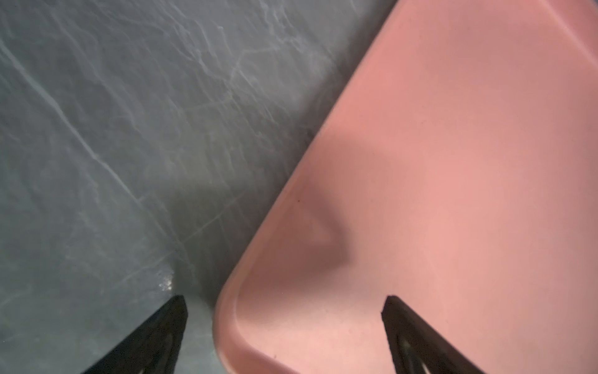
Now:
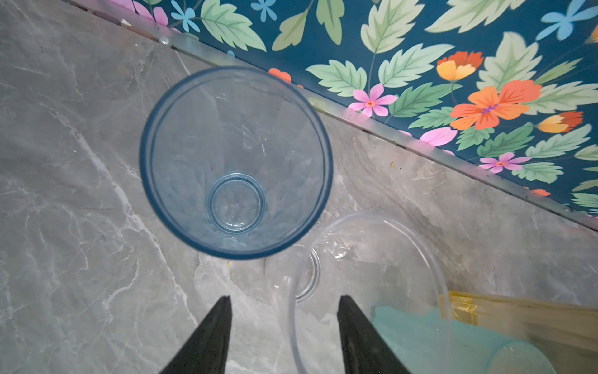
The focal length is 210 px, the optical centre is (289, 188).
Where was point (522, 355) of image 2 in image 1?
out of view
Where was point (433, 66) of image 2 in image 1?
out of view
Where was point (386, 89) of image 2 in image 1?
out of view
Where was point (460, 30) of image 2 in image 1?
out of view
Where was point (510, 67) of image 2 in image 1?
out of view
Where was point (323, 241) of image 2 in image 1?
out of view
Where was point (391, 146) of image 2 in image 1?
out of view
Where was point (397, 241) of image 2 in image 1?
out of view
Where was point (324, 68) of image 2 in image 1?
out of view
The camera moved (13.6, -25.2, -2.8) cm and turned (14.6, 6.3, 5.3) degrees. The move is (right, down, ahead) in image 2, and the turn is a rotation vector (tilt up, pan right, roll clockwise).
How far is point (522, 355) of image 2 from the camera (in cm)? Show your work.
Same point in image 1: out of view, so can't triangulate
Depth ≈ 13.6 cm
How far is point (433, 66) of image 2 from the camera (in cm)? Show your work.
Same point in image 1: out of view, so can't triangulate
Depth ≈ 22.9 cm
